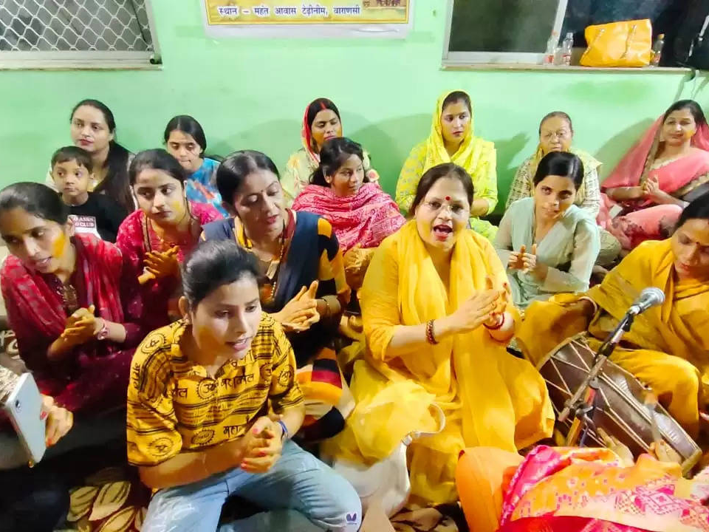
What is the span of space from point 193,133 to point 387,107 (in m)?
1.28

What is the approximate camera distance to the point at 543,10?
3.26m

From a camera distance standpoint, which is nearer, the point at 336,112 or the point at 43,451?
the point at 43,451

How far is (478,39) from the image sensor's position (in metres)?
3.26

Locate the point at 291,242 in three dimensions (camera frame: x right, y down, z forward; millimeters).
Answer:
(-232, -86, 1748)

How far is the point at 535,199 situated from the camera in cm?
219

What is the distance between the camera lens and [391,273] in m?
1.71

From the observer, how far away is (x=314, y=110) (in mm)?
2851

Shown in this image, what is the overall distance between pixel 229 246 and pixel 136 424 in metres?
0.53

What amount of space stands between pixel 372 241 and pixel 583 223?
1.06 m

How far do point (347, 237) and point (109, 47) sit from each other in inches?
74.6

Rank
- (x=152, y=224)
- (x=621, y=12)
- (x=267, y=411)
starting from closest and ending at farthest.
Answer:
(x=267, y=411) < (x=152, y=224) < (x=621, y=12)

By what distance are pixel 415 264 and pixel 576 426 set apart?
759 millimetres

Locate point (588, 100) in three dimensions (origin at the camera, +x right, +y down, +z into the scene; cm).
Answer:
(163, -115, 331)

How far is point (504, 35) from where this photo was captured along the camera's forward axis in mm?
3302

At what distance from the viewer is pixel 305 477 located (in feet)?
4.63

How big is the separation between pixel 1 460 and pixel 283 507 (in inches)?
31.3

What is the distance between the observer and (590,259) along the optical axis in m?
2.12

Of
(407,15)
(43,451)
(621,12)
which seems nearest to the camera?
(43,451)

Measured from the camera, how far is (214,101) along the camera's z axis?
3013mm

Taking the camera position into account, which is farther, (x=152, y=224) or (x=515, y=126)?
(x=515, y=126)

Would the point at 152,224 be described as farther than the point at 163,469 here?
Yes

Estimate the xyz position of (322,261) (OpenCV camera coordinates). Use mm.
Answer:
(-124, -19, 1826)
